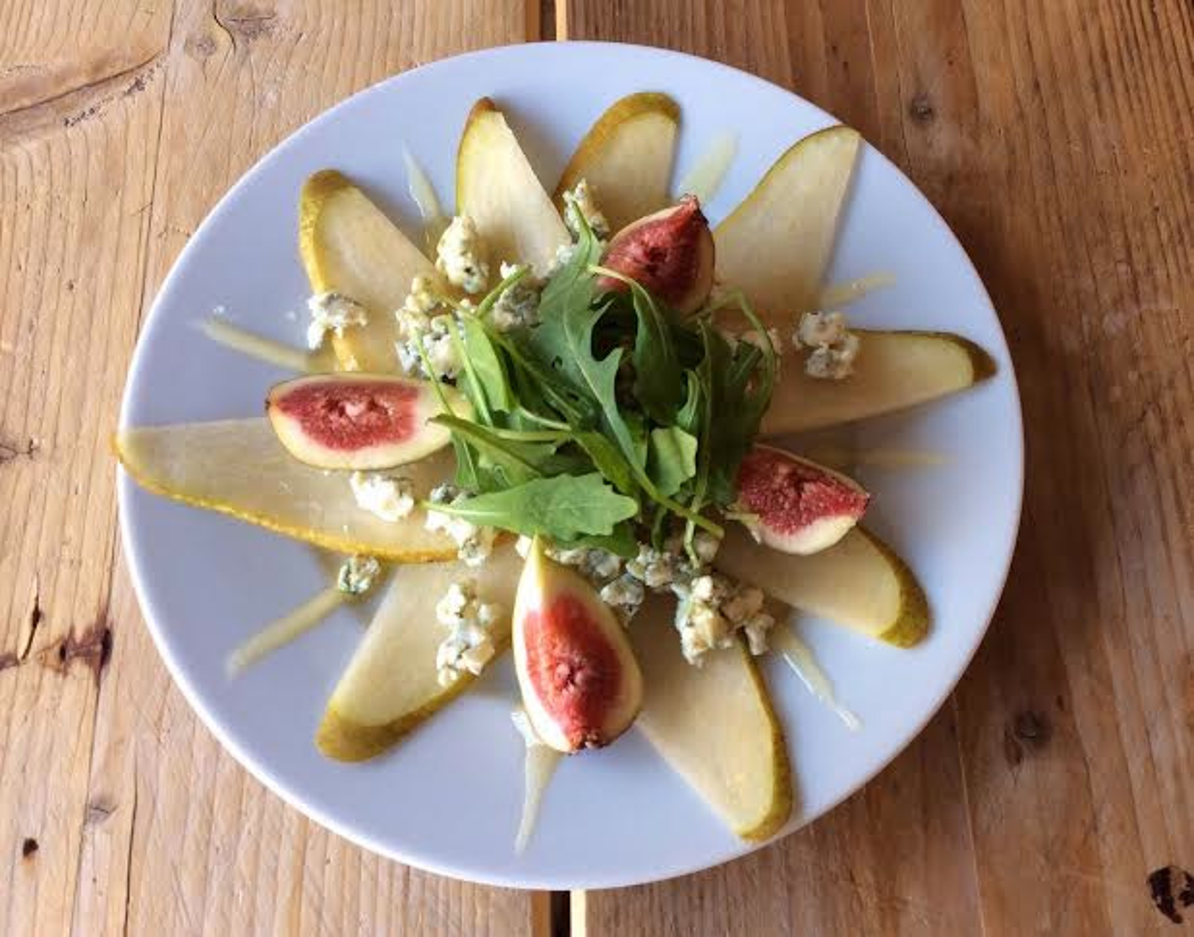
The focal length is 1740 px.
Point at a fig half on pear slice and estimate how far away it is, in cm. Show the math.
Pixel: (572, 659)
Edges: (536, 538), (599, 746)
Size in pixels = √((599 - 536)² + (746 - 538)²) = 217 px
Real size ≈ 6.0 cm
Distance = focal length · real size / size in pixels = 1740 · 6.0 / 217 = 48.1 cm
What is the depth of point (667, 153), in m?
0.550
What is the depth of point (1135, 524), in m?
0.551
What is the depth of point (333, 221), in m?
0.538
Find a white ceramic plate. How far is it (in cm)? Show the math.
Pixel: (476, 731)
Edges: (128, 553), (1017, 422)
Size in pixels = √((1017 - 128)² + (553 - 422)²) = 899 px
Real size ≈ 26.3 cm
Distance = focal length · real size / size in pixels = 1740 · 26.3 / 899 = 50.9 cm
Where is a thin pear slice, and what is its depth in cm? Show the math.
Pixel: (279, 485)
Edges: (116, 439), (453, 543)
Size in pixels = √((453 - 116)² + (543 - 439)²) = 353 px
Real size ≈ 10.4 cm
Distance = focal length · real size / size in pixels = 1740 · 10.4 / 353 = 51.3 cm
